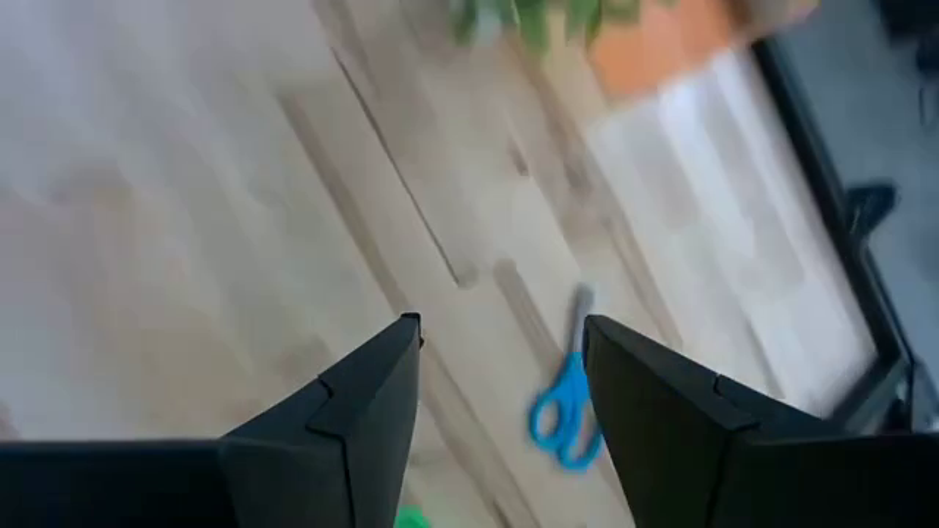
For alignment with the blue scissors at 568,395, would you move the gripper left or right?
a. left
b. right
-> b
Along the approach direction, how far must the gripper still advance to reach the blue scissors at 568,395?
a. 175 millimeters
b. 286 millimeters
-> a
